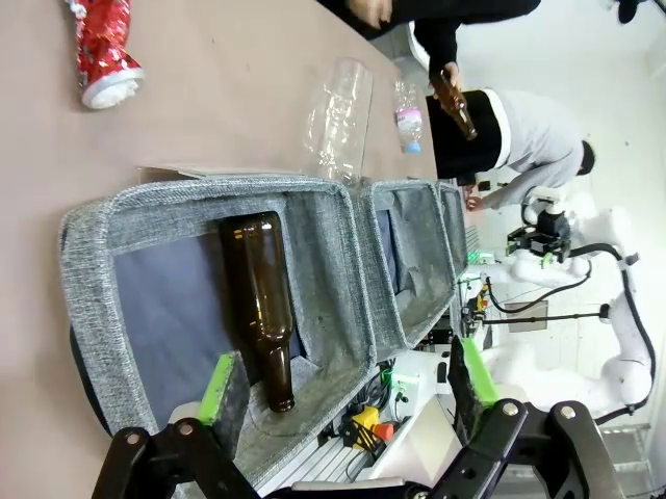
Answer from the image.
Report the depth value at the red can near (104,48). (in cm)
19.4 cm
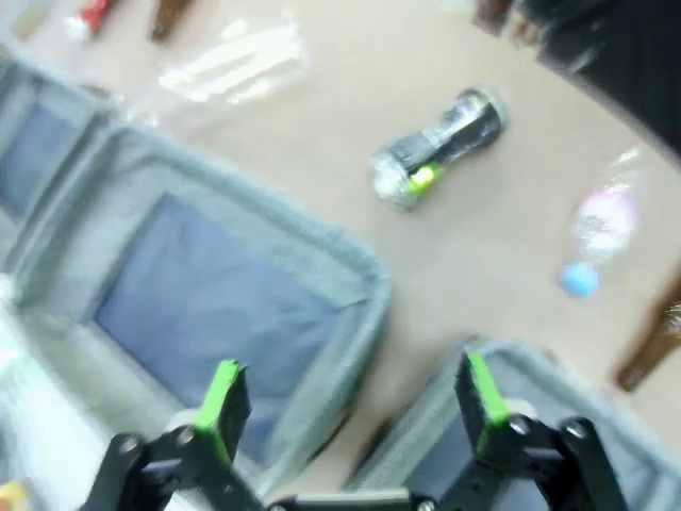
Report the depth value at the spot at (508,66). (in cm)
37.1 cm
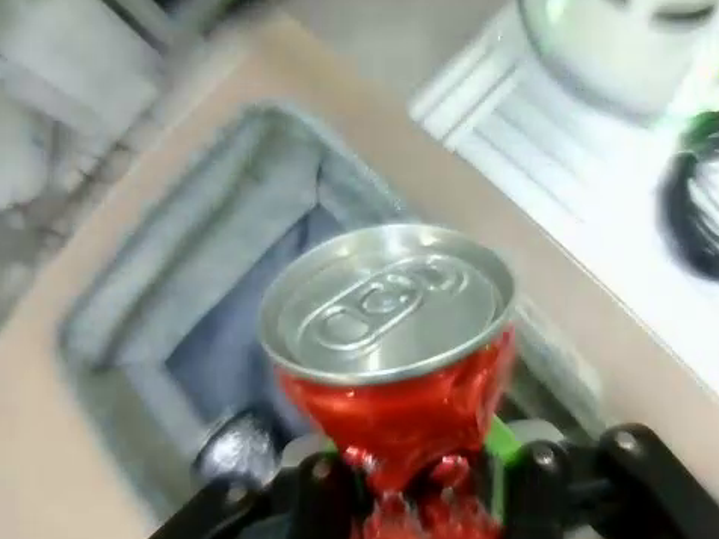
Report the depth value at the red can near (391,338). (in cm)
10.7 cm
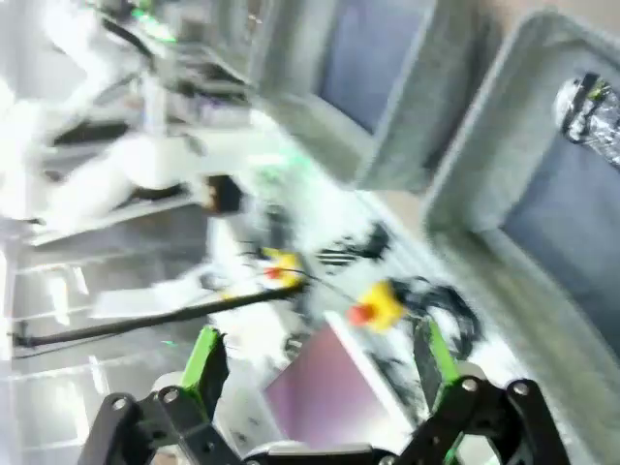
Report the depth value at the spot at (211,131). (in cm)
84.5 cm
